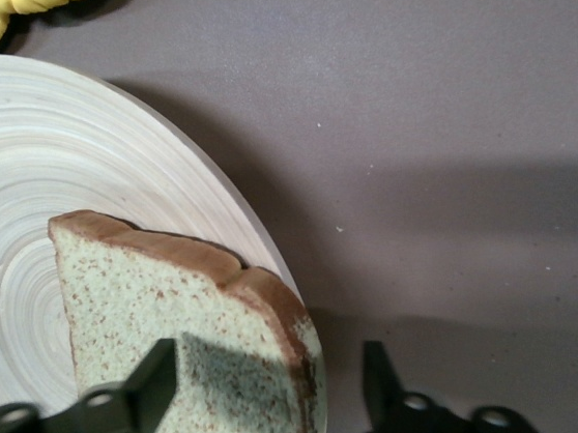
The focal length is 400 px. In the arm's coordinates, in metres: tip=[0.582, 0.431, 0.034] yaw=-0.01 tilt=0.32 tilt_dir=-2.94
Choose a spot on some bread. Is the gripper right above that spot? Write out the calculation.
Bread: at (138, 286)
Where the gripper would land: (272, 355)
Gap right in the image ≈ -0.047 m
Gap up in the image ≈ 0.033 m
Image right, in the arm's axes = (cos(yaw), sin(yaw)) = (cos(-0.01), sin(-0.01)) = (1.000, -0.010)
Image up, in the arm's axes = (-sin(yaw), cos(yaw)) = (0.010, 1.000)
Move = gap right · image right + gap up · image up = -0.047 · (1.000, -0.010) + 0.033 · (0.010, 1.000) = (-0.047, 0.033) m
New position = tip + move = (0.582, 0.431) + (-0.047, 0.033) = (0.535, 0.464) m
Distance to move = √((-0.047)² + 0.033²) = 0.057 m
Lined up (within 0.02 m)? 0.057 ≥ 0.02, so no
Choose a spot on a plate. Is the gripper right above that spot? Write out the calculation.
Plate: at (60, 141)
Where the gripper would land: (272, 355)
Gap right in the image ≈ -0.097 m
Gap up in the image ≈ 0.088 m
Image right, in the arm's axes = (cos(yaw), sin(yaw)) = (cos(-0.01), sin(-0.01)) = (1.000, -0.010)
Image up, in the arm's axes = (-sin(yaw), cos(yaw)) = (0.010, 1.000)
Move = gap right · image right + gap up · image up = -0.097 · (1.000, -0.010) + 0.088 · (0.010, 1.000) = (-0.096, 0.089) m
New position = tip + move = (0.582, 0.431) + (-0.096, 0.089) = (0.486, 0.520) m
Distance to move = √((-0.096)² + 0.089²) = 0.131 m
Lined up (within 0.02 m)? 0.131 ≥ 0.02, so no
